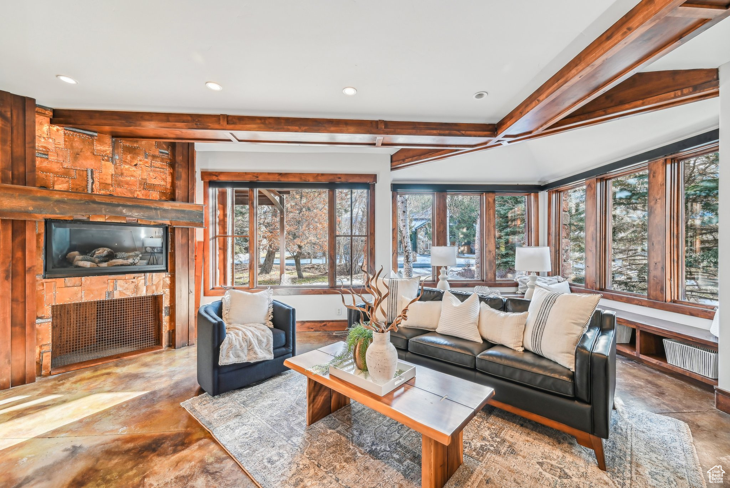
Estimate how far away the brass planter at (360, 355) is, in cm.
202.3
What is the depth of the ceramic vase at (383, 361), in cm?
186.5
